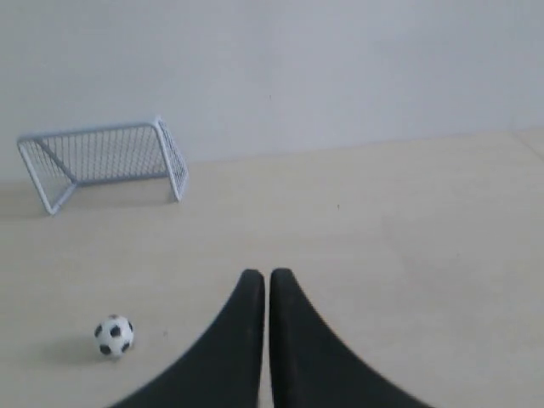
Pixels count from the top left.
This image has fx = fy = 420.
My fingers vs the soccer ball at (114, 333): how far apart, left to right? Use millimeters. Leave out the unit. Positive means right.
-139
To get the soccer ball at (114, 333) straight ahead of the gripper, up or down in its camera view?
down
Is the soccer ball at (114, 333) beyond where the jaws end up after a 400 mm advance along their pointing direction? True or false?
False.
